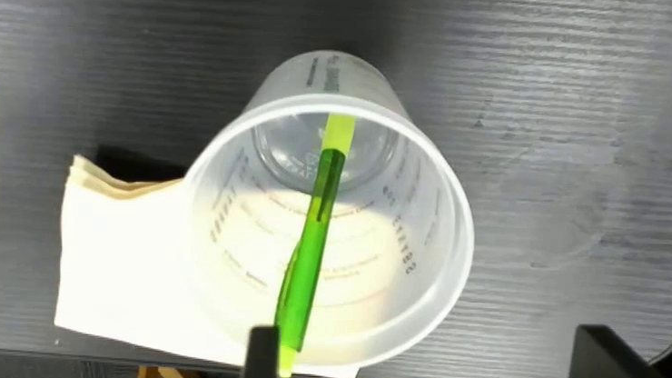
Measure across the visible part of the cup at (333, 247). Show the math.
Actual size ≈ 9.2 cm
Edges: (237, 117), (407, 347)
Size in the image = √((407 - 237)² + (347 - 117)²) = 286 px
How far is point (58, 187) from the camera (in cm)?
32.7
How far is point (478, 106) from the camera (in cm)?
29.4
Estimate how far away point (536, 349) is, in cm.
36.2
